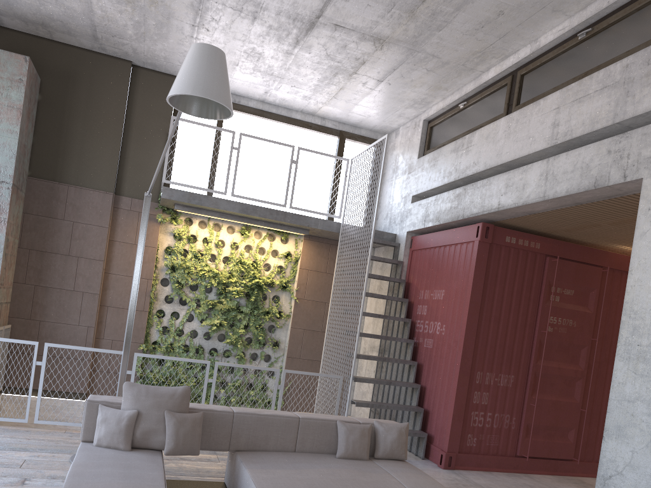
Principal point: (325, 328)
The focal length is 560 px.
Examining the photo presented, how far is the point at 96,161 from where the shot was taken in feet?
27.0

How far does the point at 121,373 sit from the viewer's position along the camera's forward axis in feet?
18.4

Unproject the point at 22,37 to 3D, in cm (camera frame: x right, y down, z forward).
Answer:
(-426, -409, 784)

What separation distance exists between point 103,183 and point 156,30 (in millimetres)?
2295

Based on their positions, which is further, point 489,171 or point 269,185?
point 269,185

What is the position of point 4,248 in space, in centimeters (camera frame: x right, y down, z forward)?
(-417, -103, 723)

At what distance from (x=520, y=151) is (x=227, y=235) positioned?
4810mm

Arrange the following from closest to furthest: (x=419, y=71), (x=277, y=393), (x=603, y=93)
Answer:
1. (x=603, y=93)
2. (x=419, y=71)
3. (x=277, y=393)

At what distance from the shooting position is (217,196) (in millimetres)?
9070

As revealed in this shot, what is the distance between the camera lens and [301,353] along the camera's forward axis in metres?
9.46

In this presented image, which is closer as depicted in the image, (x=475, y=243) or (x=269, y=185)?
(x=475, y=243)

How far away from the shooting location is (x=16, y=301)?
8.01 meters

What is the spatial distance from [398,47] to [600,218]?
3136 millimetres

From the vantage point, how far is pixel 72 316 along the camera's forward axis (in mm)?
8249

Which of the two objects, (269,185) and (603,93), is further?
(269,185)

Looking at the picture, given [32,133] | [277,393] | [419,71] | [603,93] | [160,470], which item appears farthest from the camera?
[277,393]

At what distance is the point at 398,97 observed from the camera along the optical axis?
823 centimetres

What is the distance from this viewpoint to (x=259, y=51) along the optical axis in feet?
24.3

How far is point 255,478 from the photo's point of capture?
429cm

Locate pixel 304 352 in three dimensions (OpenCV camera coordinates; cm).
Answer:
(-35, 41, 948)

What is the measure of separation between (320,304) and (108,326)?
3396 millimetres

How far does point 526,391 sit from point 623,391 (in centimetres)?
286

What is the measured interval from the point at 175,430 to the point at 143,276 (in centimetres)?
466
